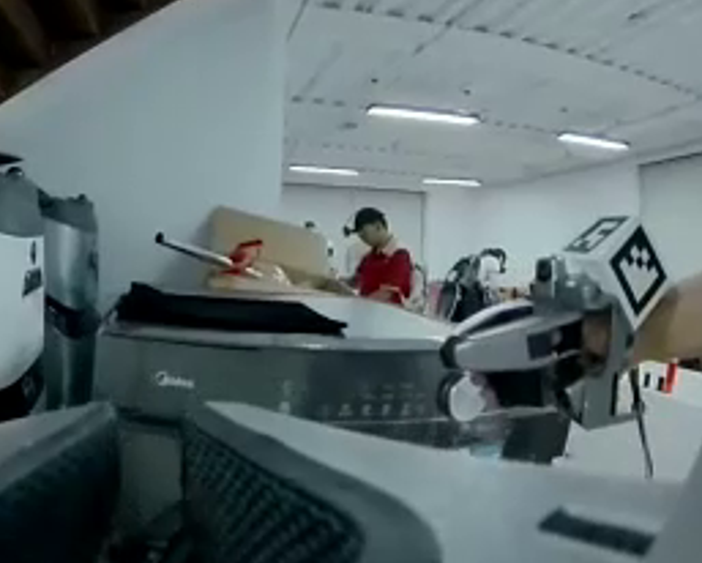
The surface at column 512, row 135 further away than the surface at column 260, row 91? -> yes
which is nearer, the surface at column 342, row 113 or the surface at column 80, row 157 -> the surface at column 80, row 157
which of the surface at column 181, row 307 and the surface at column 334, row 200 does the camera see from farther away -> the surface at column 334, row 200
Find the distance between the surface at column 135, row 209 and the camera. -> 1.73 m
